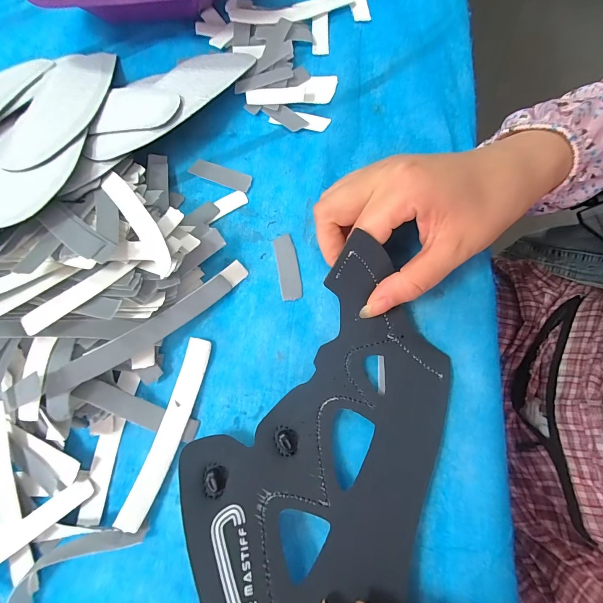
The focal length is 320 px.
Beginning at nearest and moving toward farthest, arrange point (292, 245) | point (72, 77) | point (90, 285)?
point (90, 285) < point (292, 245) < point (72, 77)

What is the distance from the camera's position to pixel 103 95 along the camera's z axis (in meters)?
0.23

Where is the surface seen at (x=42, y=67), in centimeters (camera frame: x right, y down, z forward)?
(-20.5, -18.4, 25.2)

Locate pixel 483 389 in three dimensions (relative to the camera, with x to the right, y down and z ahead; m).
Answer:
(0.105, 0.051, 0.184)

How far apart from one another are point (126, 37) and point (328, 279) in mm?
279

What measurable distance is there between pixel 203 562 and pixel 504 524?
15.5 cm

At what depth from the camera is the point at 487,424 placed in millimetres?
179

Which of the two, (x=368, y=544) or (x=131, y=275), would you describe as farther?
(x=131, y=275)

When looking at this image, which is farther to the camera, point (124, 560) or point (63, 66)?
point (63, 66)

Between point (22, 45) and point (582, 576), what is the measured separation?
2.236 feet

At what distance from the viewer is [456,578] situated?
16.3 cm

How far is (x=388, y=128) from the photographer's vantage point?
240mm

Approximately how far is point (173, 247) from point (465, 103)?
0.23 meters

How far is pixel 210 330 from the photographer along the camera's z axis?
0.669 ft

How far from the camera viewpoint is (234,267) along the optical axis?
0.21 meters

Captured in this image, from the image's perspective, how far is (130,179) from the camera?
217mm

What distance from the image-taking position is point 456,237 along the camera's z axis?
17.1 cm

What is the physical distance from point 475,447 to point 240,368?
0.14 meters

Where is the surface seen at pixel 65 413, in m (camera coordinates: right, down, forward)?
(-0.125, 0.060, 0.169)

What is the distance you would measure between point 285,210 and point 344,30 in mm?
172

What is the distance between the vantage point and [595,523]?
254 millimetres

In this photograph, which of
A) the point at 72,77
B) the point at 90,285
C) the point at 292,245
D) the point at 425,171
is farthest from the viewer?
the point at 72,77

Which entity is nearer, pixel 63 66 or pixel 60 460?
pixel 60 460
